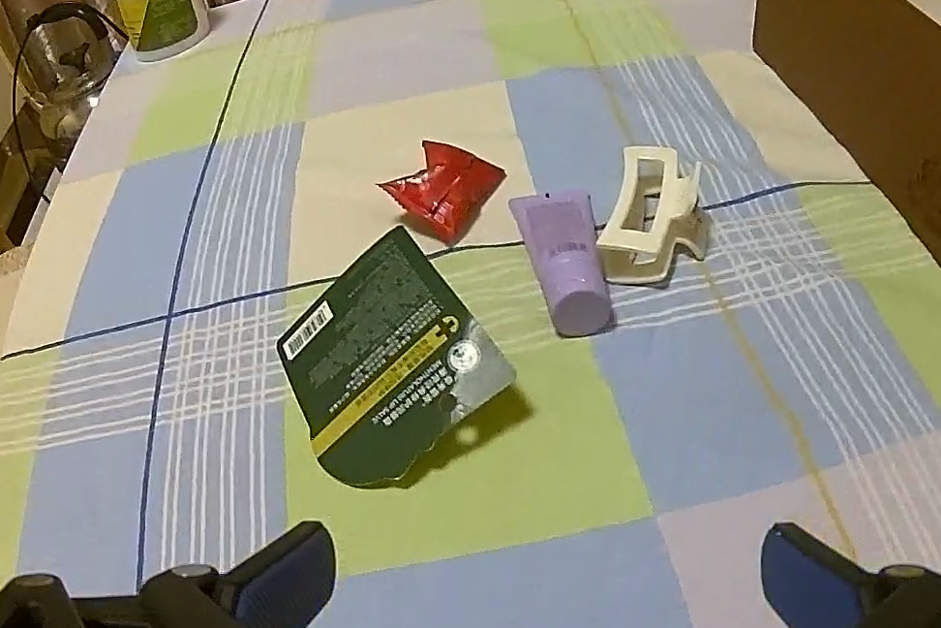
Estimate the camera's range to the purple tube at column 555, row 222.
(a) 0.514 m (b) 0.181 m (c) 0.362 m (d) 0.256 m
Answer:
c
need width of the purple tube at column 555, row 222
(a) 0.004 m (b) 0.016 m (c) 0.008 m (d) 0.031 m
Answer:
d
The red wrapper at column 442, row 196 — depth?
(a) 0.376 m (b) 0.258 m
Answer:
a
